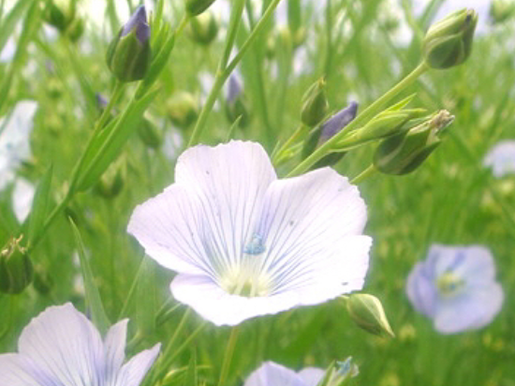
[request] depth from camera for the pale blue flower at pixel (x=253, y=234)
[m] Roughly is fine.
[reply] 0.16 m
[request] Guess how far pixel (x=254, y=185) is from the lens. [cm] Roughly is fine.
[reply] 16 cm
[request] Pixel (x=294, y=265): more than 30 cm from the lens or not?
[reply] no
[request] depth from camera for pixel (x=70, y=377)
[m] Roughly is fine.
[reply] 0.16 m
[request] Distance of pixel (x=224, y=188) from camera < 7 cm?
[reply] no
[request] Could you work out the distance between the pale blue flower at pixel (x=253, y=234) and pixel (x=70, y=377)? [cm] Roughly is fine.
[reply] 3 cm
